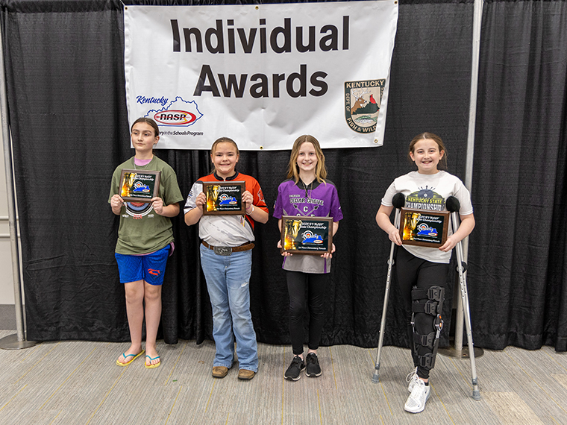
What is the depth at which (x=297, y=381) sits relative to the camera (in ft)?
8.49

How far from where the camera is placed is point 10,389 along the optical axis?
2.52 meters

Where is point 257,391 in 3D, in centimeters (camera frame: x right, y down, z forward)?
(-17, 113, 248)

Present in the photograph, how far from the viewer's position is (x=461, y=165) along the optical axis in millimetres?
2852

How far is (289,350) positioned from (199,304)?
0.78 m

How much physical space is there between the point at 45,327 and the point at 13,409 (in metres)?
0.94

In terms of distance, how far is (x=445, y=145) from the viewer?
285cm

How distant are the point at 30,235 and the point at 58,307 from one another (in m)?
0.62

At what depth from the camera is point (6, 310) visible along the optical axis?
359cm

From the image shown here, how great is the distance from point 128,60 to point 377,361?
274cm

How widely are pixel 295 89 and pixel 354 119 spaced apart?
487mm

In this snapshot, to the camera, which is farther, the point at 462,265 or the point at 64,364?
the point at 64,364

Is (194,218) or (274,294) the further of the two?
(274,294)

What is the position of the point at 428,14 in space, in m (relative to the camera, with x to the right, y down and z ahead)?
(1.02, -1.40, 2.76)

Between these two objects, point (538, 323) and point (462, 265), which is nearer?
point (462, 265)

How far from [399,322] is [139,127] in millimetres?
2404

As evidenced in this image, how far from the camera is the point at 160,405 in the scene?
7.72 ft

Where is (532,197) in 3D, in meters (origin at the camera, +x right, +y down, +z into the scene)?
(1.84, -0.11, 2.89)

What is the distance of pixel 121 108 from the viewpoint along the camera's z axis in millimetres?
2989

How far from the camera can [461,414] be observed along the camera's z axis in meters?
2.25

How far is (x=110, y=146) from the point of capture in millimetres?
2981
